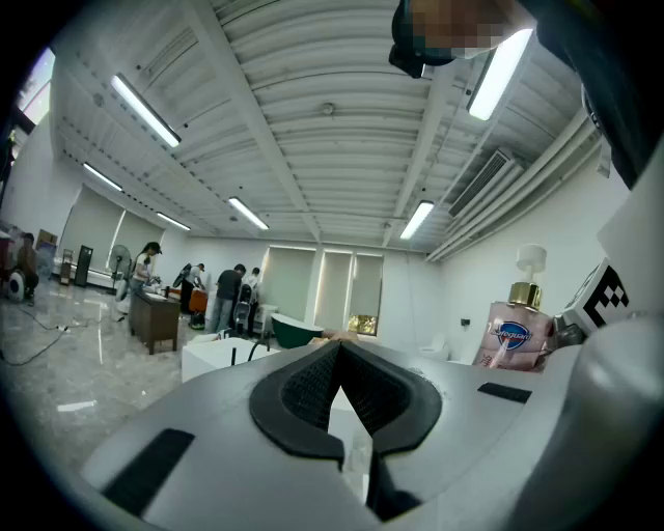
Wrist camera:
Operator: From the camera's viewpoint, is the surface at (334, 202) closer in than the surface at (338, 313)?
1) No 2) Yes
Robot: 2
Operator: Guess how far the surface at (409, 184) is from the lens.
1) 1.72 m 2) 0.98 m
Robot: 1
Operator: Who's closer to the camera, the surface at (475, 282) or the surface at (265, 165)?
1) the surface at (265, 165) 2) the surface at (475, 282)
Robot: 1
